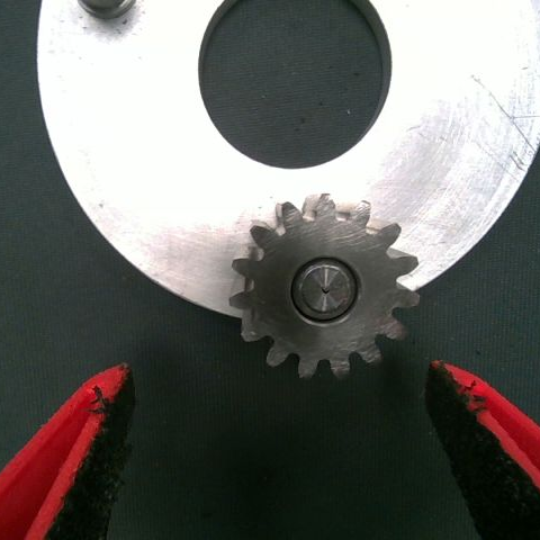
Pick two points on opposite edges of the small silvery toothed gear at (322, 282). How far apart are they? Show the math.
True size ≈ 3.7 cm
Edge pixels: (320, 196), (325, 359)
Size in the image = √((325 - 320)² + (359 - 196)²) = 163 px
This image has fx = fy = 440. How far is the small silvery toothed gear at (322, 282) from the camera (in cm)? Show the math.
Distance from the camera = focal length × true size / size in the image = 440 × 3.7 / 163 = 10.0 cm
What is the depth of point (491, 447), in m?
0.074
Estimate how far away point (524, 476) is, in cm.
6.6
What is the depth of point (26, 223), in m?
0.129
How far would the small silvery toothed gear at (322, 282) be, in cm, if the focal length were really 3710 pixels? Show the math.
Distance from the camera = focal length × true size / size in the image = 3710 × 3.7 / 163 = 84.2 cm
